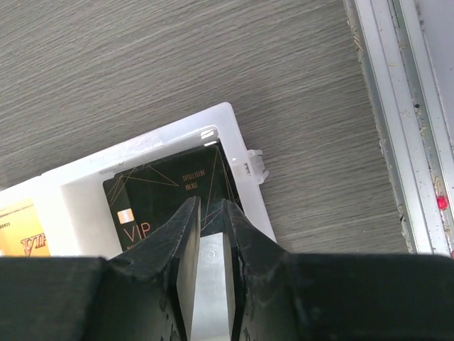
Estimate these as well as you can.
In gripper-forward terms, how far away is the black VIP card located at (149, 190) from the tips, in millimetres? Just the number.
23
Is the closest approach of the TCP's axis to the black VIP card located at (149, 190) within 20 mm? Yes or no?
no
